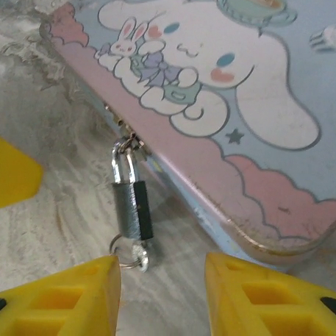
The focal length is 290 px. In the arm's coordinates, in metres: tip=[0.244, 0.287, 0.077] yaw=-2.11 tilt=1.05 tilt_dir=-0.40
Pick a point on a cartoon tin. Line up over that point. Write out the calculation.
Cartoon tin: at (240, 85)
Going straight down, the gripper lands at: (190, 293)
Offset right in the picture: about 0.034 m
Offset up in the picture: about 0.058 m
Picture right, in the arm's axes = (cos(yaw), sin(yaw)) = (cos(-2.11), sin(-2.11)) = (-0.513, -0.858)
Picture up, in the arm's axes = (-sin(yaw), cos(yaw)) = (0.858, -0.513)
Move = offset right * picture right + offset up * picture up = 0.034 * (-0.513, -0.858) + 0.058 * (0.858, -0.513) = (0.032, -0.059) m
Goal = tip + move = (0.244, 0.287) + (0.032, -0.059) = (0.276, 0.228) m
Distance to move = sqrt(0.032^2 + (-0.059)^2) = 0.067 m
Lined up before moving (within 0.02 m)? 0.067 >= 0.02, so no
